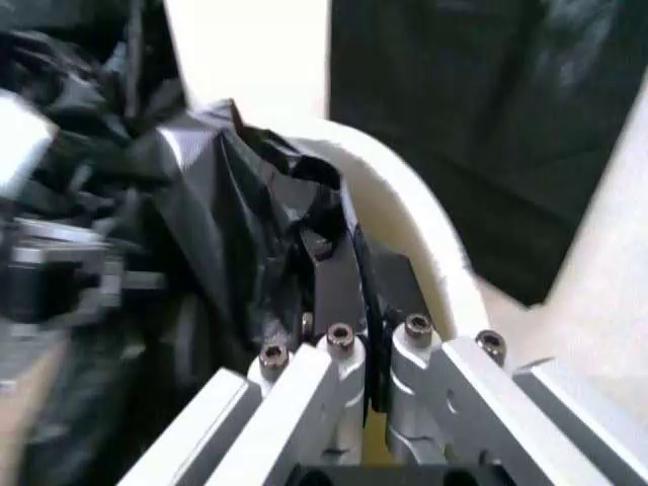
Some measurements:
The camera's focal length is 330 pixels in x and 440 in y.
What is the distance between the camera and the point at (423, 34)? Give it in centimeters. Round it.
Answer:
35 cm
How far is the point at (601, 160) from me, looking through this camera? Give it in centimeters. Round it.
Answer:
29 cm
Find the distance between the point at (307, 49) and the camera. Give it in centimeters. Round it.
Answer:
49 cm
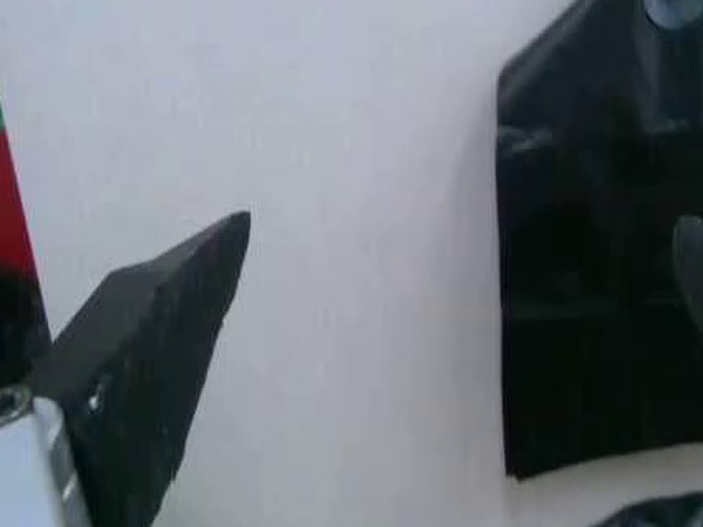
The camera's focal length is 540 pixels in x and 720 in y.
What is the distance between the camera and the point at (121, 199)? Give it in centimeters. Round it.
Answer:
53 cm
How far is the point at (584, 383) from me, looking through this camera? Give it in centimeters. Round it.
Answer:
47 cm
Find the distance between the point at (360, 466) and the camera. Give it in centimeters. Round it.
Answer:
57 cm
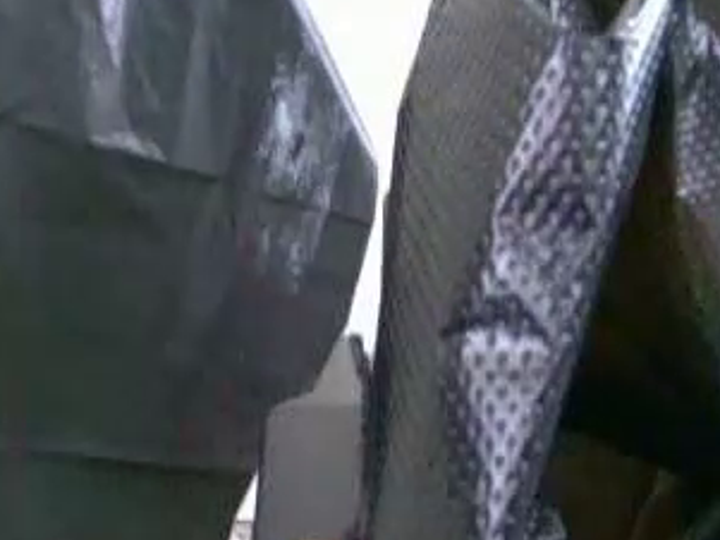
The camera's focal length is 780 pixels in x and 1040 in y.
What is the distance between the camera and the point at (163, 235)? Give it in centimeters. Round it.
Answer:
39 cm
How far is the point at (17, 295) from me, looking through this camera? Give it in centimeters. Round it.
Answer:
34 cm
Find the distance between the point at (49, 493) and the camera. Give it in centimeters. Round it.
Answer:
37 cm
